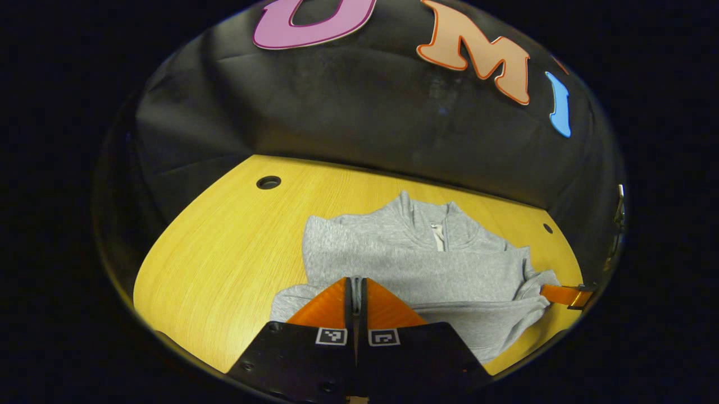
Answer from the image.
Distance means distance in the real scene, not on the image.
what is distance between the point at <333, 102> and the point at <444, 252>
36.3 cm
the point at <383, 109> vs the point at <369, 239>, which is further away
the point at <383, 109>
Which of the two, the point at <296, 83> or the point at <444, 252>, is further from the camera?
the point at <296, 83>
How far does the point at <347, 319> lie from the point of view of this shot?
8.3 cm
how far is the point at <383, 109> from the point at <347, 319> in real life
37.0 cm
